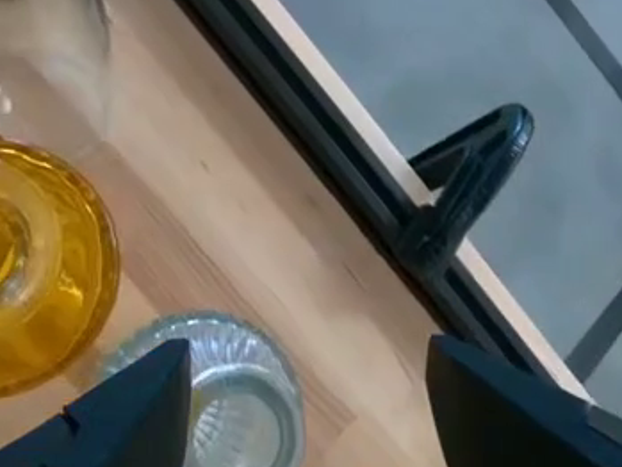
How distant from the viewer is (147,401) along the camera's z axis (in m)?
0.074

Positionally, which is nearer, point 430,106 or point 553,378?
point 553,378

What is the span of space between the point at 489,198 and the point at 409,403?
10.1cm

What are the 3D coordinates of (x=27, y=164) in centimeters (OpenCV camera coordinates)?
(-7.7, -1.9, 15.1)

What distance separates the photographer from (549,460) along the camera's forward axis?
0.228 feet

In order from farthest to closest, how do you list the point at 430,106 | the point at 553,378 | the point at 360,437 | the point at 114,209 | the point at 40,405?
the point at 430,106
the point at 553,378
the point at 360,437
the point at 114,209
the point at 40,405

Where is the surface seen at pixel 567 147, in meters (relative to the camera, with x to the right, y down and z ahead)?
(0.639, -0.215, 1.522)

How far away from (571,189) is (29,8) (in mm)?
1473

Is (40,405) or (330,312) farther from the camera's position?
(330,312)

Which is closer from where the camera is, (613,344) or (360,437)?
(360,437)

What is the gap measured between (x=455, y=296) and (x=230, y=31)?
0.157m

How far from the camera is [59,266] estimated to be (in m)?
0.140

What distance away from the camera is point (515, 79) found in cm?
149.8

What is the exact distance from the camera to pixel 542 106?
151.5 cm

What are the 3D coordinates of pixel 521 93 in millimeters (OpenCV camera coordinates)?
(516, -344, 1497)

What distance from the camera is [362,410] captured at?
26.2 centimetres

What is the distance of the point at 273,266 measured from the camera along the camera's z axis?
260mm

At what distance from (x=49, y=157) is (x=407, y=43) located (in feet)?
4.387

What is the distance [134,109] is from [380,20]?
4.047 feet

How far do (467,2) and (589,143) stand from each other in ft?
1.554

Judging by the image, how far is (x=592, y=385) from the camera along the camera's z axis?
141.7 centimetres

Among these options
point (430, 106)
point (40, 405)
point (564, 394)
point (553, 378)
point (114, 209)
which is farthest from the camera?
point (430, 106)

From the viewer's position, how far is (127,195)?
0.241 meters
